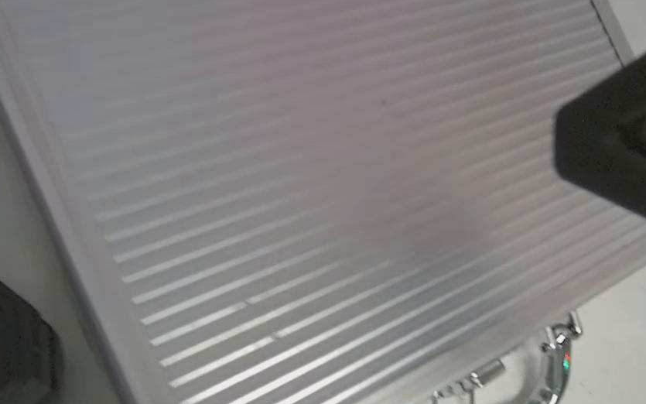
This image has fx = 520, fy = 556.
depth of the point at (627, 323)
[A] 467 mm
[B] 251 mm

[B] 251 mm

Depth comparison between the point at (343, 289) and the point at (522, 134): which is farther?
[A] the point at (522, 134)
[B] the point at (343, 289)

[A] the point at (522, 134)

What depth would a depth sensor at the camera report for the point at (295, 258)?
[A] 37 mm
[B] 266 mm
[C] 137 mm
[D] 71 mm

[C] 137 mm

Measure how far the point at (522, 134) and the point at (295, 258) are from each other.
[A] 199 mm
[B] 92 mm

[B] 92 mm

I want the one farther from the camera, the point at (367, 131) or the point at (585, 386).
[A] the point at (585, 386)
[B] the point at (367, 131)

[A] the point at (585, 386)

Looking at this photo, what's the depth of the point at (427, 126)?
[A] 323 mm
[B] 87 mm
[C] 624 mm
[D] 168 mm

[D] 168 mm

The point at (427, 126) and the point at (627, 323): distance?
[A] 95 mm
[B] 32 mm
[C] 163 mm
[D] 55 mm

[C] 163 mm

